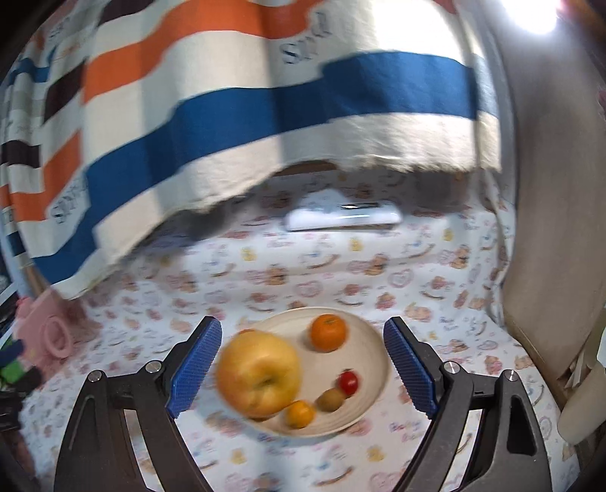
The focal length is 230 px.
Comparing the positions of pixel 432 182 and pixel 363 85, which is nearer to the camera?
pixel 363 85

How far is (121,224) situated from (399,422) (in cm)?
35.7

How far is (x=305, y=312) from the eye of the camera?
328 millimetres

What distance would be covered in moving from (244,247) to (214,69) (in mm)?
213

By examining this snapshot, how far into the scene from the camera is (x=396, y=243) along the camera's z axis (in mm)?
273

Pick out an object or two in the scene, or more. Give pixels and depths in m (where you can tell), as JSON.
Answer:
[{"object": "small orange fruit", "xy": [299, 414], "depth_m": 0.181}, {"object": "red cherry tomato", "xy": [349, 382], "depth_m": 0.213}, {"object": "wooden panel", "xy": [548, 246]}, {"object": "white remote", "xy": [342, 219], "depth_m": 0.266}, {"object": "cream plate", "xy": [373, 374], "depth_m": 0.229}, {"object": "kiwi", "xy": [330, 400], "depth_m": 0.197}]

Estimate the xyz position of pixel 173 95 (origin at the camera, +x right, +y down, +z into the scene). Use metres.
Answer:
(-0.128, -0.158, 0.163)

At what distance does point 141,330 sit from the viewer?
35.2 centimetres

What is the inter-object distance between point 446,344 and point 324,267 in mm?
221

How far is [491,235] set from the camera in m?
0.264

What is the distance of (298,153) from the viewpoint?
0.289 meters

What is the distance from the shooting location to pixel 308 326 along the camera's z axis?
31.7 cm

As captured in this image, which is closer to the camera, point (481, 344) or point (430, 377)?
point (430, 377)

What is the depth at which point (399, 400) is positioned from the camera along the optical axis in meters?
0.196

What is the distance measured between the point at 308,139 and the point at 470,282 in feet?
1.045

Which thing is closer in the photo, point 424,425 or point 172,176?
point 424,425

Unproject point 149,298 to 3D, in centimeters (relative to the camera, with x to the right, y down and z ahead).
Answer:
(-26.4, 7.5, 33.1)

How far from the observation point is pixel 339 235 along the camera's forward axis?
0.900 ft
